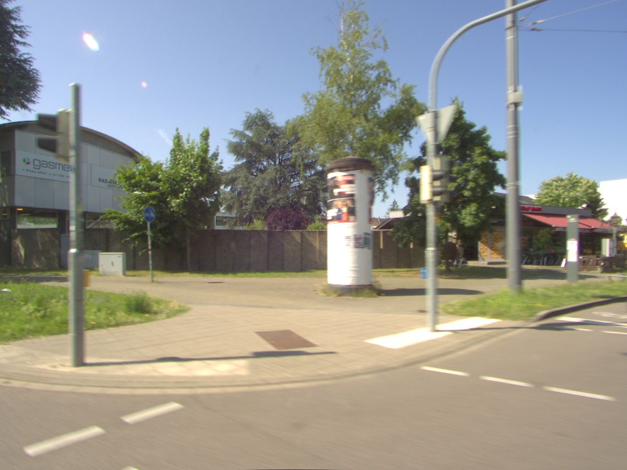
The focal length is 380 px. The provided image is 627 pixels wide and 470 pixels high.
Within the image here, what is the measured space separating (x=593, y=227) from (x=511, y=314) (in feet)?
78.8

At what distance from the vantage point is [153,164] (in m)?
20.8

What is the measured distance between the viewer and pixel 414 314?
30.0ft

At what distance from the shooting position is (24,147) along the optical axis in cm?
2375

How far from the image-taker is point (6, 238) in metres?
24.6

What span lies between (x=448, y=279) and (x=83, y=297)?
54.2 feet

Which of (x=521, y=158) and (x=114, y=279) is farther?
(x=114, y=279)

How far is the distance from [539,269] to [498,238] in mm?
3407

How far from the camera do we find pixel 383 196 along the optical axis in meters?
19.8

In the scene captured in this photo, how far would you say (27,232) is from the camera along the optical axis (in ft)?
77.9

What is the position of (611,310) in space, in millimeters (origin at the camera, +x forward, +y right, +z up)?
(9858, 7293, -1795)

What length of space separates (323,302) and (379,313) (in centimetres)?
201

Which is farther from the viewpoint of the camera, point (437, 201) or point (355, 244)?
point (355, 244)

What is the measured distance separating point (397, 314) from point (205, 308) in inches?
180

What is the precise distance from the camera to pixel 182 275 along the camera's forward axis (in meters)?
17.8

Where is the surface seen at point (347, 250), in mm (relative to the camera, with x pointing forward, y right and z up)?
(12167, 1071, -466)

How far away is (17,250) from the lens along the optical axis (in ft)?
79.4

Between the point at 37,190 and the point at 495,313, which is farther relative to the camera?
the point at 37,190

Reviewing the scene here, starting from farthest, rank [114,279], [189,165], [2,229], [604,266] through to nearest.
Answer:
[2,229] → [604,266] → [189,165] → [114,279]

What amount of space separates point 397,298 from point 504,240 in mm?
18767

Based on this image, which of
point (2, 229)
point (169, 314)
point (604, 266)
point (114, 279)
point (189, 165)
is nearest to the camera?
point (169, 314)

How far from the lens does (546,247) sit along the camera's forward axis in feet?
97.5

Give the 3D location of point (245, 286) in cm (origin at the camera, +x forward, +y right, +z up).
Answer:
(1413, -251, -184)
